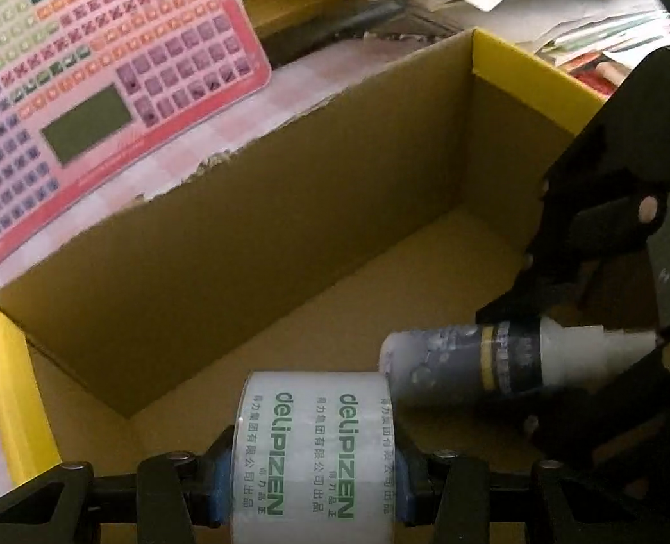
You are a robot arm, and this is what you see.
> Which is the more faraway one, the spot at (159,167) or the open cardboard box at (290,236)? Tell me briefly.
I think the spot at (159,167).
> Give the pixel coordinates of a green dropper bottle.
I can't see the green dropper bottle here.
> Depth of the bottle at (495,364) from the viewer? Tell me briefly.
Roughly 16.9 cm.
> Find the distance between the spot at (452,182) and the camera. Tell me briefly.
Estimated at 26.2 cm.
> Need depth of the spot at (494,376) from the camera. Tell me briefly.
It's 16.9 cm away.
